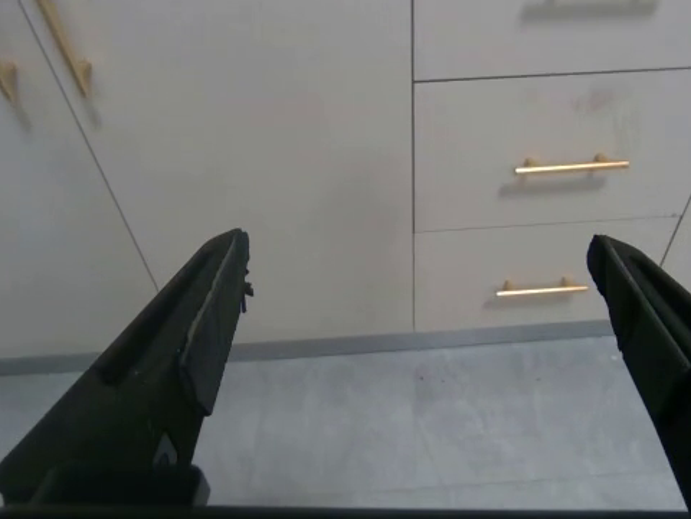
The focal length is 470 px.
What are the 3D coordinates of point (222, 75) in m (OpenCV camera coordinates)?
(-0.130, -0.196, 0.521)

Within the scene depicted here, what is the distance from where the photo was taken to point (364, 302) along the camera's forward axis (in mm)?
738

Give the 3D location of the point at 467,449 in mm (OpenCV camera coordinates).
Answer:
(189, 292, 718)

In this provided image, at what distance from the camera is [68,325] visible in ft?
2.651

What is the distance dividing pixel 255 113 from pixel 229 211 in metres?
0.145

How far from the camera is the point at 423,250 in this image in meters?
0.667

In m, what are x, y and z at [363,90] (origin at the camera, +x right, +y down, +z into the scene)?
(0.021, -0.186, 0.524)

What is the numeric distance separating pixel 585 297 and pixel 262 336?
530 millimetres

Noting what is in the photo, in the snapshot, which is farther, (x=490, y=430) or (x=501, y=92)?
(x=490, y=430)

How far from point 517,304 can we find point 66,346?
2.470ft

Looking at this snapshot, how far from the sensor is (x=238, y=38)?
0.496 m

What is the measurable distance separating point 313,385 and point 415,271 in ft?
0.954

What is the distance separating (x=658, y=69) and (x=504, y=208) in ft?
0.769

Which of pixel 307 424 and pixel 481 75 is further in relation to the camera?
pixel 307 424

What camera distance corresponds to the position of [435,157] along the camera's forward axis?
575 mm

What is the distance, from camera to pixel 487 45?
491mm

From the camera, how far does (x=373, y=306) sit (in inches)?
29.21

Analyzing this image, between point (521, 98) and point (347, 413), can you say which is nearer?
point (521, 98)

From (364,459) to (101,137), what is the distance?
0.571 meters

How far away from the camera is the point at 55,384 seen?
93.9cm

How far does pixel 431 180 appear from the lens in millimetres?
596
